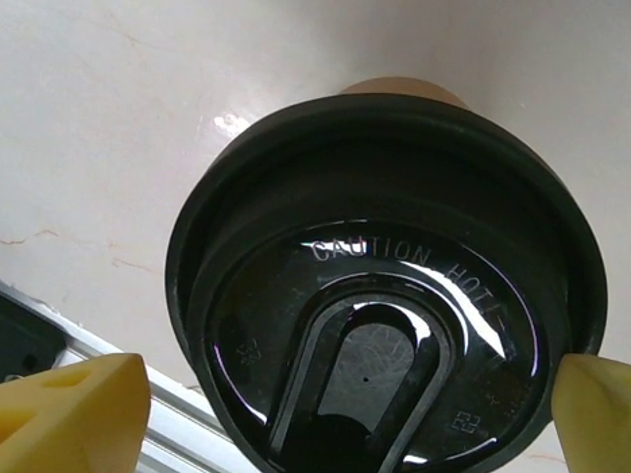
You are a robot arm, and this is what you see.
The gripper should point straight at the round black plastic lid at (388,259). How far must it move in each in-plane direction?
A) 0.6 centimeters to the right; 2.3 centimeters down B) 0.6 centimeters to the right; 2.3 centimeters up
B
